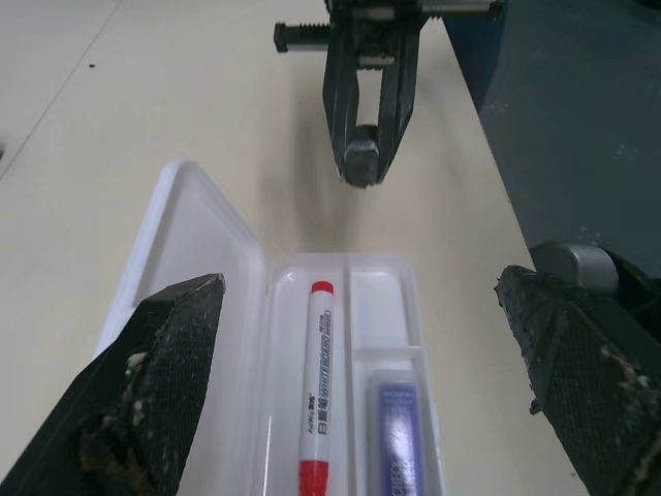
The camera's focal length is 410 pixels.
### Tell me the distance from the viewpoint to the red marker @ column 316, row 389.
202 mm.

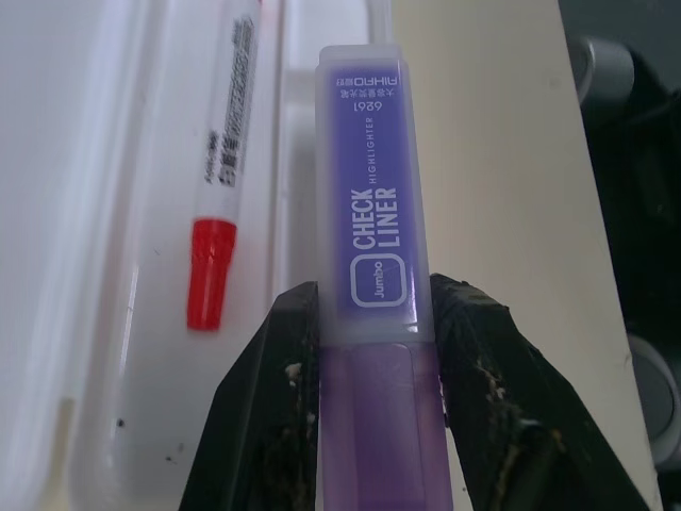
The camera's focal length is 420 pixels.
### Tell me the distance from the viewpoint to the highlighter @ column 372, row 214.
95 mm.

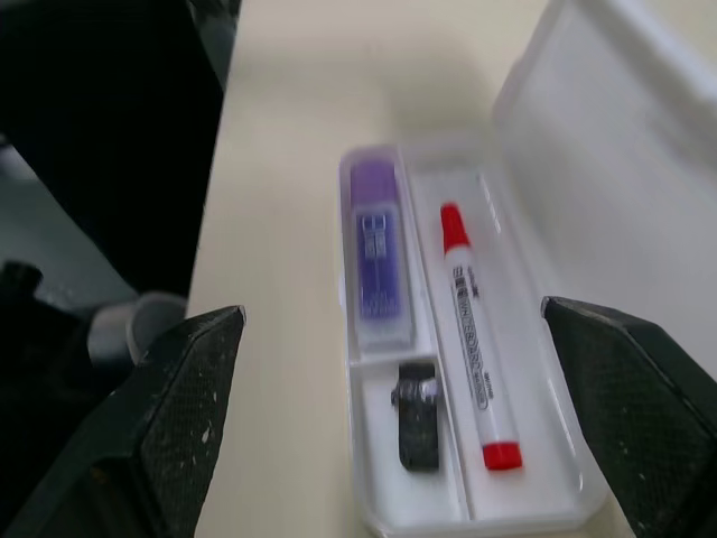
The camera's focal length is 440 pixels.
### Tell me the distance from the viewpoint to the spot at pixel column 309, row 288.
216 mm.

